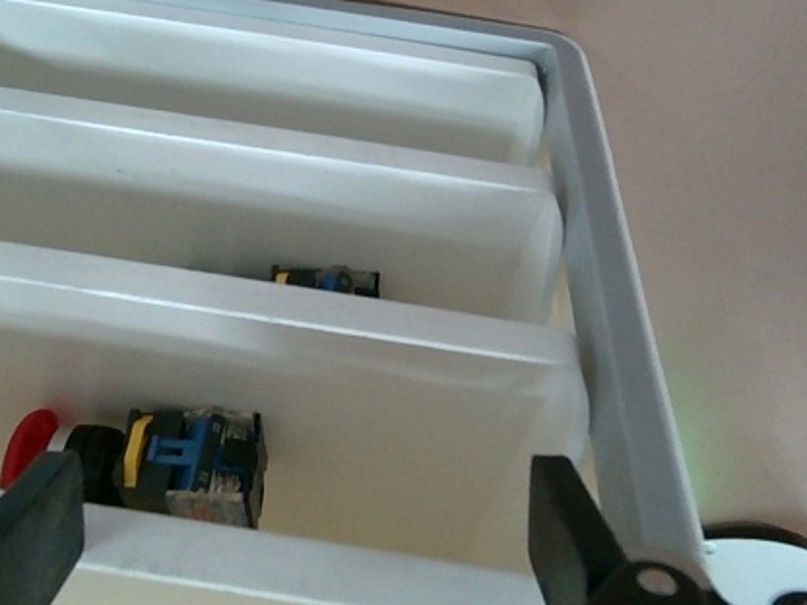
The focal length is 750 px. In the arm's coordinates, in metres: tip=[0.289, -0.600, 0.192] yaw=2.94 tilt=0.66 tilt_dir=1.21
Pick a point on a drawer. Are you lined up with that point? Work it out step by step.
Drawer: pixel (216, 563)
Spot straight below the gripper: (308, 496)
Offset right in the image ≈ -0.016 m
Offset up in the image ≈ 0.000 m
Image right, in the arm's axes = (cos(yaw), sin(yaw)) = (cos(2.94), sin(2.94)) = (-0.980, 0.200)
Image up, in the arm's axes = (-sin(yaw), cos(yaw)) = (-0.200, -0.980)
Move = offset right × image right + offset up × image up = -0.016 × (-0.980, 0.200) + 0.000 × (-0.200, -0.980) = (0.016, -0.003) m
Goal = tip + move = (0.289, -0.600) + (0.016, -0.003) = (0.305, -0.603) m
Distance to move = √(0.016² + (-0.003)²) = 0.016 m
Lined up (within 0.02 m)? 0.016 < 0.02, so yes
